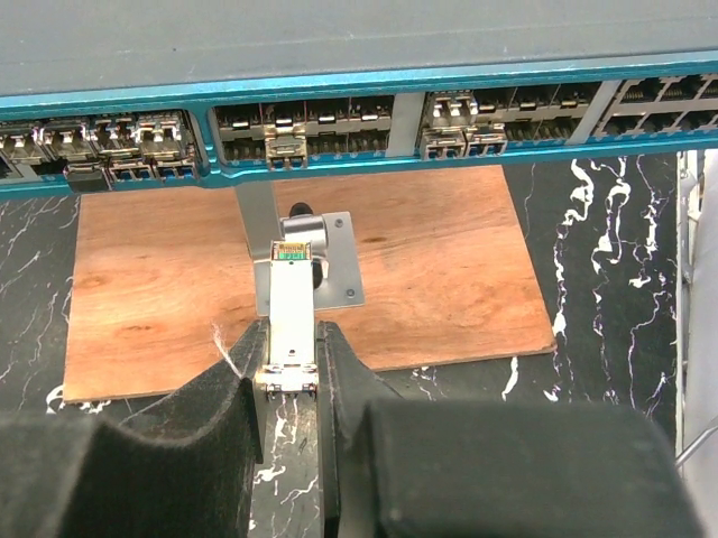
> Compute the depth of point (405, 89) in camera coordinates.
15.1cm.
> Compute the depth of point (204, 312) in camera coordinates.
43.4cm.
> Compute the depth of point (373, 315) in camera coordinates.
44.9cm.
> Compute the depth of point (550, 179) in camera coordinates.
54.6cm.
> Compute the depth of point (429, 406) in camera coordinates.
3.5cm.
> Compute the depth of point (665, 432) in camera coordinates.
44.4cm.
